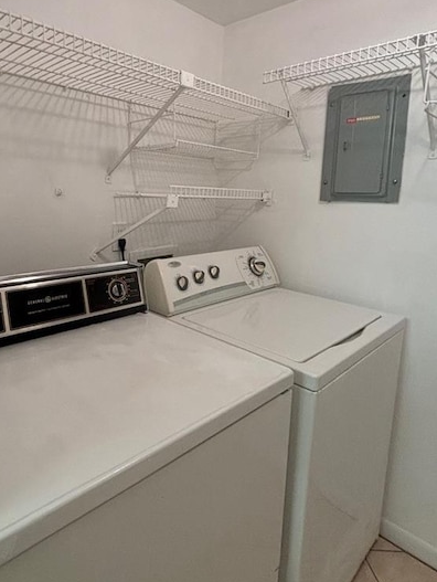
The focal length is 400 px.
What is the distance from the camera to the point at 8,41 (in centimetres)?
98

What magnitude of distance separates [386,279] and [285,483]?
3.22ft

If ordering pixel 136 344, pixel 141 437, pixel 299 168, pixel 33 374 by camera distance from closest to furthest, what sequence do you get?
pixel 141 437, pixel 33 374, pixel 136 344, pixel 299 168

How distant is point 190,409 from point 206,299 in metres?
0.83

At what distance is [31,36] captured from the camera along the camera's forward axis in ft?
3.03

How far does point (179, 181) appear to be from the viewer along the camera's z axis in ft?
6.62

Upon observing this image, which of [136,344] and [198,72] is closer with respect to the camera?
[136,344]

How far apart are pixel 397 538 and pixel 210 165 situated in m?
1.94

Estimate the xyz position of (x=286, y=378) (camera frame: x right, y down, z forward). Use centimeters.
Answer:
(17, 22, 110)

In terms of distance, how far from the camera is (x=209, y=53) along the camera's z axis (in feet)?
6.55

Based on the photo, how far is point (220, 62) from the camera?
208 centimetres

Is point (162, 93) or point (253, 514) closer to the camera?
point (253, 514)

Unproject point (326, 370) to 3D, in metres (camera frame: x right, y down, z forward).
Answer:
(0.28, 0.21, 1.16)

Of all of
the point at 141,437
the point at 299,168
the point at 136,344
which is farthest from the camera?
the point at 299,168

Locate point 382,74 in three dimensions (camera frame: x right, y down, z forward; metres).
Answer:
(0.66, -0.89, 1.63)

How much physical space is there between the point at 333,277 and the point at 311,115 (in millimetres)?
759

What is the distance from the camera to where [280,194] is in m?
2.02

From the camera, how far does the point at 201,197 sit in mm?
1593

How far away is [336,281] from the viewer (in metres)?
1.93

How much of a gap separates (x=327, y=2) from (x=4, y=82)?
4.69 ft

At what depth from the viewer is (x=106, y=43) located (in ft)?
4.85

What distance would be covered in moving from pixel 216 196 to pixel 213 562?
129cm
